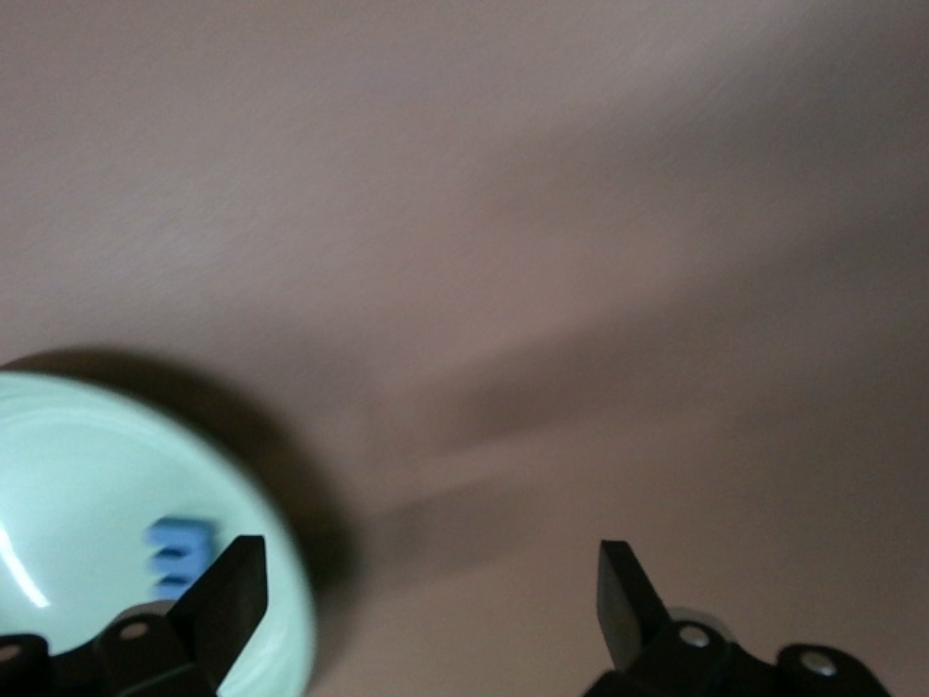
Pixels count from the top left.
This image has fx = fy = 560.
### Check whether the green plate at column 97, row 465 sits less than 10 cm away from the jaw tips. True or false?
false

